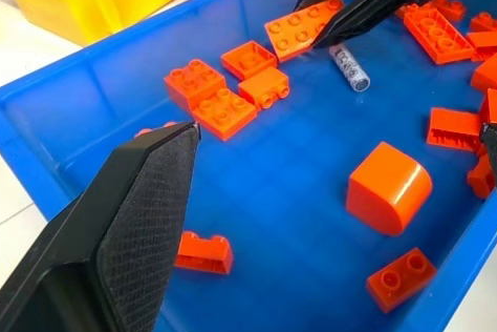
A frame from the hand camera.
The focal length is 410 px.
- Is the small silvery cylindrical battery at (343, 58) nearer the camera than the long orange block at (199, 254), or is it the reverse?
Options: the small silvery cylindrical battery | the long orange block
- the long orange block
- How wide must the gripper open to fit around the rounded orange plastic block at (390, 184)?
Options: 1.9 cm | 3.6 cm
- 3.6 cm
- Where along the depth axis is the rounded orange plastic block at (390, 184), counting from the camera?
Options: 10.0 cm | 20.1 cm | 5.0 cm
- 20.1 cm
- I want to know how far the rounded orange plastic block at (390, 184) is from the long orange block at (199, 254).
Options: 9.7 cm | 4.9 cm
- 9.7 cm
